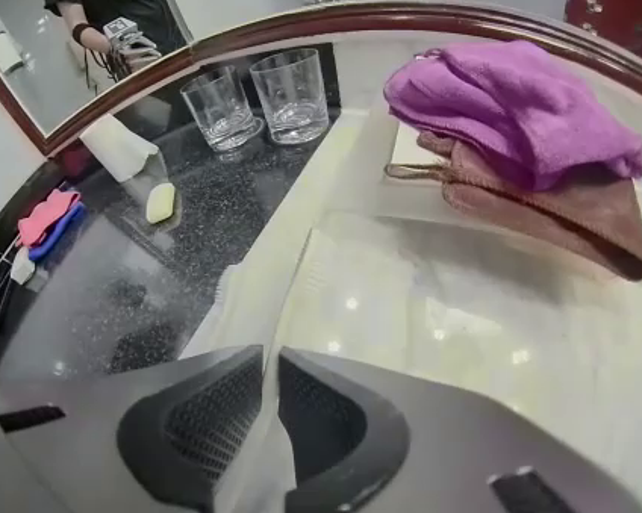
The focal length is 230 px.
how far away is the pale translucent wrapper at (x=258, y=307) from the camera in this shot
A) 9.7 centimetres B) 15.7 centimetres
B
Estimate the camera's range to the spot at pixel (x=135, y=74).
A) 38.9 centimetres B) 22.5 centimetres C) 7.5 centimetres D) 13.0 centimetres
B
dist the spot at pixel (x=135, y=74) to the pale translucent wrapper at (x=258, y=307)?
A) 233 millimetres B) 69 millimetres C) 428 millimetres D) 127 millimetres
C
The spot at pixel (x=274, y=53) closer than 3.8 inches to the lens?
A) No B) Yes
A
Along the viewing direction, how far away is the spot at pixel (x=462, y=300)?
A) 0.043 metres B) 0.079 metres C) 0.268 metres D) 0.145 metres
D
